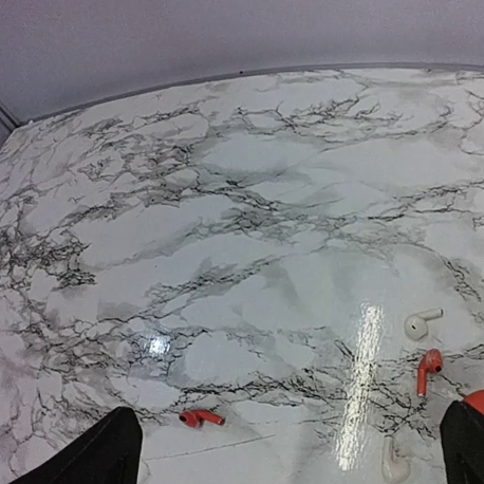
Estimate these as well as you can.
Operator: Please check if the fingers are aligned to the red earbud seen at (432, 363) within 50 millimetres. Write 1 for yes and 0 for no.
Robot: 0
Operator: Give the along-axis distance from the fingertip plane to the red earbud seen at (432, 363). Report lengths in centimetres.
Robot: 9.9 centimetres
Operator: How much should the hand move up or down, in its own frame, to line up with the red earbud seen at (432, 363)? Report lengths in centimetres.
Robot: down by 7.4 centimetres
